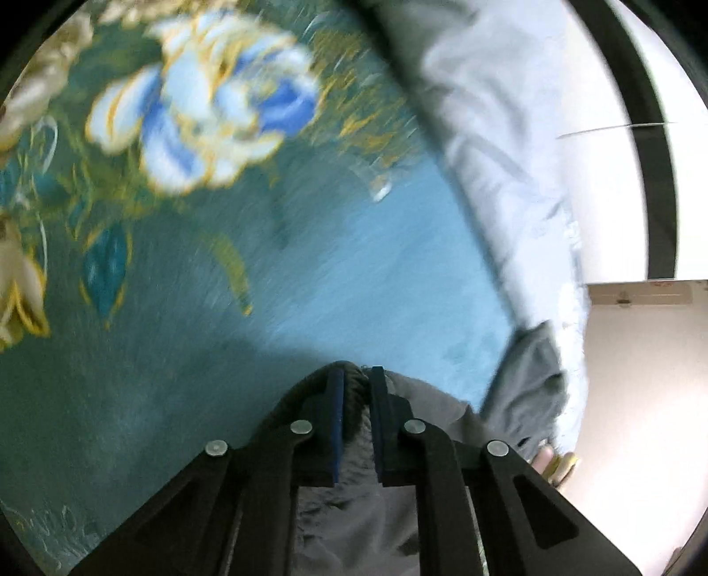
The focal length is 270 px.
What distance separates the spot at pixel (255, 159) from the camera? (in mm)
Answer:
159mm
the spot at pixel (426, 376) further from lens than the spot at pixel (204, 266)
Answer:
yes
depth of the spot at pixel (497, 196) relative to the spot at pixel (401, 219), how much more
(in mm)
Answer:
62mm
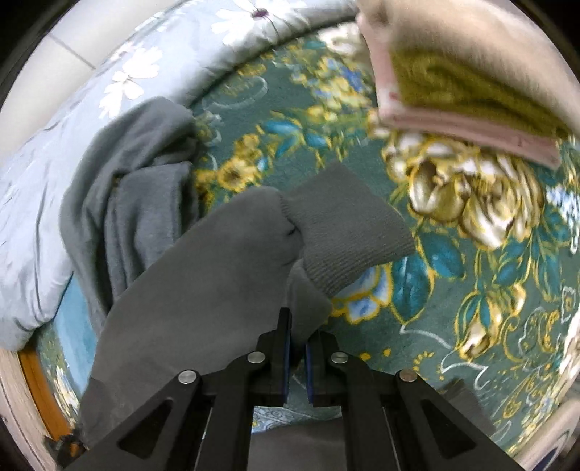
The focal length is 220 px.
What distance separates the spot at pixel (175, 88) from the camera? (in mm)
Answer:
211mm
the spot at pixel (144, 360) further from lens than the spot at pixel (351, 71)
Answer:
no
